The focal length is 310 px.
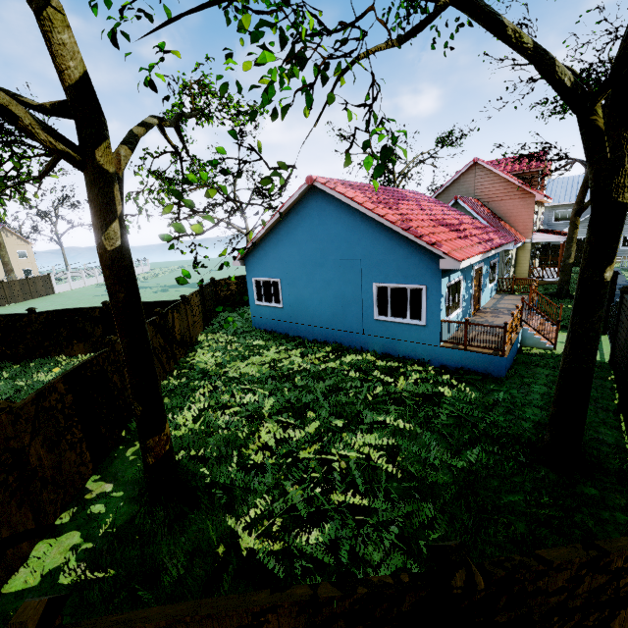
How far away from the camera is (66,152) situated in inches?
163

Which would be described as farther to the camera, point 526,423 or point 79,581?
point 526,423

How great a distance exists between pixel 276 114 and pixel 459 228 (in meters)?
12.8

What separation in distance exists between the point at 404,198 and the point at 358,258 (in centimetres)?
525

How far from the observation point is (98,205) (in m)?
4.38

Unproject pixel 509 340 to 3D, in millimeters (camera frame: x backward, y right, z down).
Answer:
(-10398, 6483, 861)

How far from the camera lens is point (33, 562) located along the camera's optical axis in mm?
5090

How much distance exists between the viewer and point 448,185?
25750 mm

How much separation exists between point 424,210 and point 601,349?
864cm

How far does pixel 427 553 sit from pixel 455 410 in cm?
412

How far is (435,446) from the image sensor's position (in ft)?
23.1

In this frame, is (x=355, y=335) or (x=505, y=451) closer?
(x=505, y=451)

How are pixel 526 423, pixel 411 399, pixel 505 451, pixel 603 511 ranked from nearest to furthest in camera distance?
pixel 603 511, pixel 505 451, pixel 526 423, pixel 411 399

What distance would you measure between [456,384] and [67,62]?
36.6 feet

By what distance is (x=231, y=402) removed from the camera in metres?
9.87

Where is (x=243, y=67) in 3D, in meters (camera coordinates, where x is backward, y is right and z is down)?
(-2.84, -0.63, -2.23)

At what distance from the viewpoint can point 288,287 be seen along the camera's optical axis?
1477 cm

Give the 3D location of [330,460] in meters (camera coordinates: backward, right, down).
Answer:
(-7.25, 0.37, 3.39)

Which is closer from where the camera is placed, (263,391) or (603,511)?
(603,511)

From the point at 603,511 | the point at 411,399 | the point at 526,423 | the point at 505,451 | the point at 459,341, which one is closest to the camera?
the point at 603,511

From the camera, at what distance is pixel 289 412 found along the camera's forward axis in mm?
9172

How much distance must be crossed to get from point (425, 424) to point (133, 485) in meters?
6.66

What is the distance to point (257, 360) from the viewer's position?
1264 centimetres
